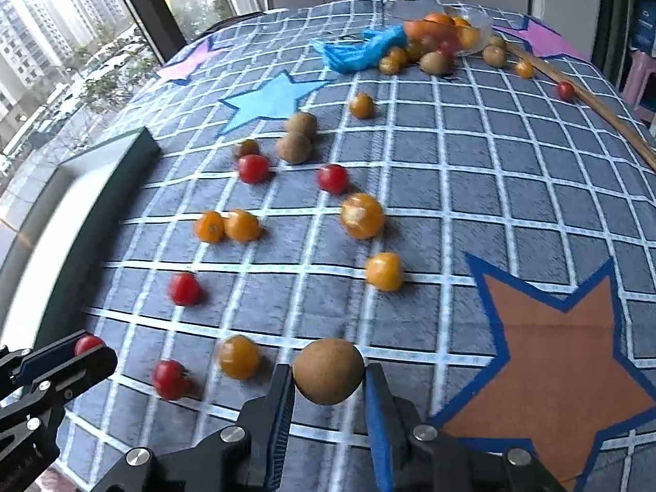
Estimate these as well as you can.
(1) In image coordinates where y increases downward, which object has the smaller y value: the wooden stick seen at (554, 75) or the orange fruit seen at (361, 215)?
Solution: the wooden stick
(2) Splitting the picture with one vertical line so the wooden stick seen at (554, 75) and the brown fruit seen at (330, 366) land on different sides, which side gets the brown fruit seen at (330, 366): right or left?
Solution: left
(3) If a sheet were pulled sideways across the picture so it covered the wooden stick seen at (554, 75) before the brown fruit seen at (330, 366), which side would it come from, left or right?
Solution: right
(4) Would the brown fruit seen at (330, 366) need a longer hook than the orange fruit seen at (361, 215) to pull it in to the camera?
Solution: no
